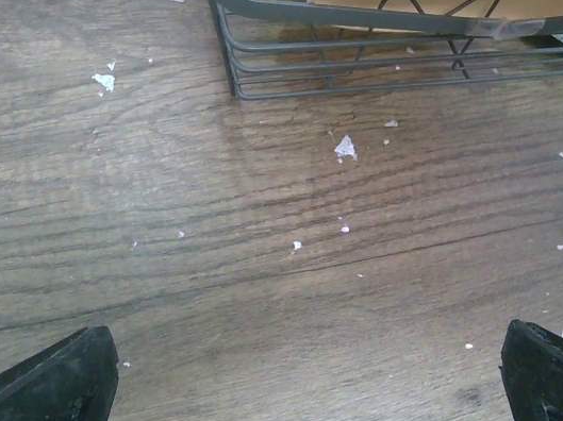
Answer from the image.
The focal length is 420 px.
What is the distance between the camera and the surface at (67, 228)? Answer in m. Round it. 0.24m from the camera.
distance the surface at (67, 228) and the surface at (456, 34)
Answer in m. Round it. Somewhere around 0.23m.
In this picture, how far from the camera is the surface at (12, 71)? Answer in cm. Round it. Roughly 27cm from the viewpoint.
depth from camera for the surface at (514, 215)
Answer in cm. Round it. It's about 28cm away.
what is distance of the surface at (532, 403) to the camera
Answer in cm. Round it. About 8cm.
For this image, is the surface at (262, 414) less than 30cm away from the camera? yes
